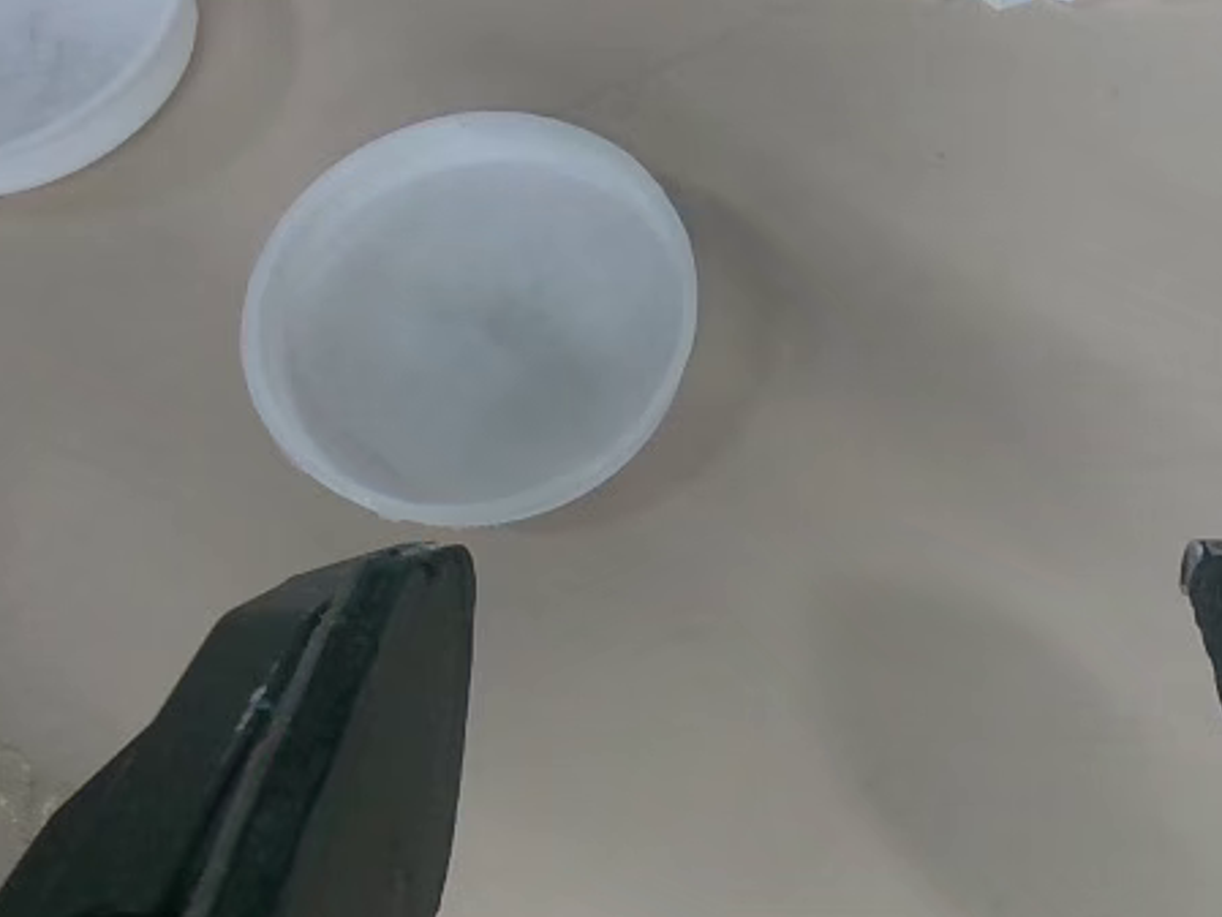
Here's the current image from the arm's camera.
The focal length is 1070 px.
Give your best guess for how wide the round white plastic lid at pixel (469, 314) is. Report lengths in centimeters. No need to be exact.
7
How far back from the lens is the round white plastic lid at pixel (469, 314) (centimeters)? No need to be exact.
15
